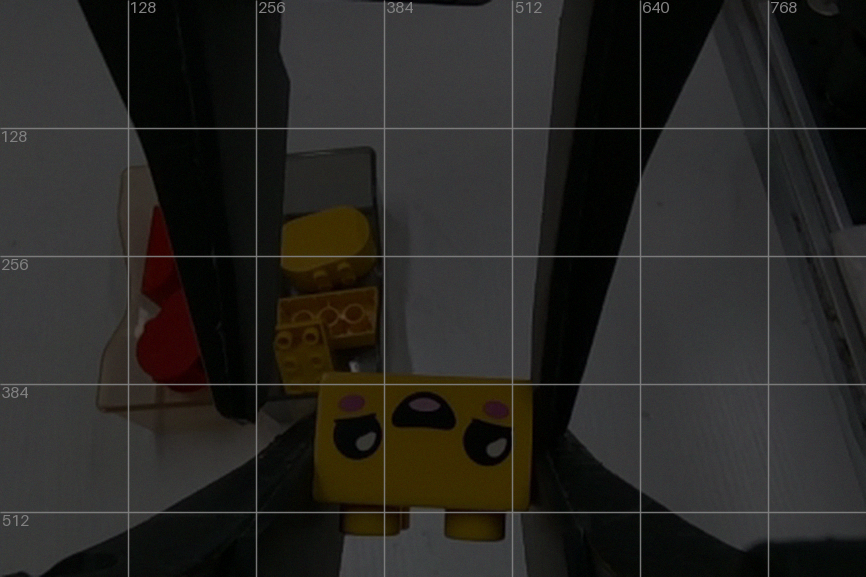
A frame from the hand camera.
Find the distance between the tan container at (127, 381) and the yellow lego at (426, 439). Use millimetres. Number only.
391
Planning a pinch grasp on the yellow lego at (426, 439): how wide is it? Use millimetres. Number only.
19
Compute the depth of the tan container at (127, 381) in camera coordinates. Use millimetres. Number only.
451
